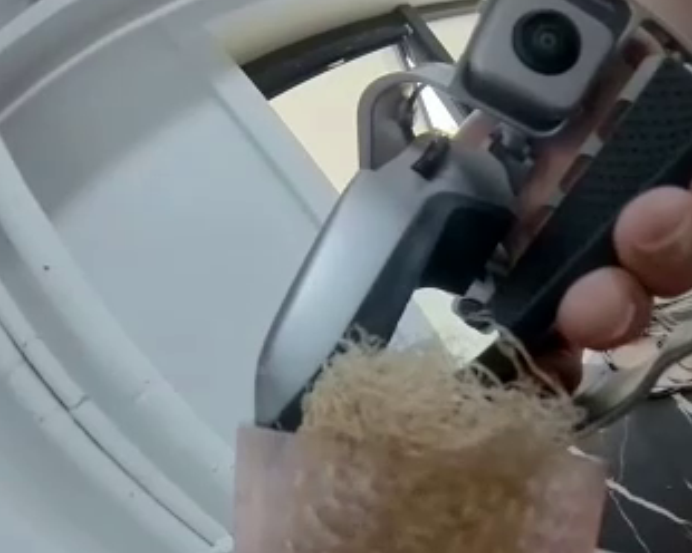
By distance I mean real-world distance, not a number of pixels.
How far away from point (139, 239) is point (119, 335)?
11.70 inches

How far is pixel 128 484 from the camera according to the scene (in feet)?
1.760

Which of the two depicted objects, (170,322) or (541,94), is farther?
(170,322)

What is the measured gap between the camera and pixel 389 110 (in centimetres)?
12.3

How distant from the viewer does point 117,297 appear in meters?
0.775

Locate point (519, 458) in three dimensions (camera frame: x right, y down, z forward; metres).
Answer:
(0.036, 0.036, 0.056)

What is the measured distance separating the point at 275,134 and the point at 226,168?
0.161 m

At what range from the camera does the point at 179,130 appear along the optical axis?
2.947 ft

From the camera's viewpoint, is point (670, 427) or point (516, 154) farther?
point (670, 427)

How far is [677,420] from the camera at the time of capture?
177 mm

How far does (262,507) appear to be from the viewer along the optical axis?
2.54 inches

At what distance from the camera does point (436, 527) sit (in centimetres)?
5.4

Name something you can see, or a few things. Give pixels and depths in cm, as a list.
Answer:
- loofah [420,467]: 5.7 cm

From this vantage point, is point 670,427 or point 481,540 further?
point 670,427

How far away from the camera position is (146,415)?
57.3 cm

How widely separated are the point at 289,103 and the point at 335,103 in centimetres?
19.3

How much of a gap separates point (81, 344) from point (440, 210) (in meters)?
0.732

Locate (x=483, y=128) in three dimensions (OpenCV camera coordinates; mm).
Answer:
(43, -52, 110)
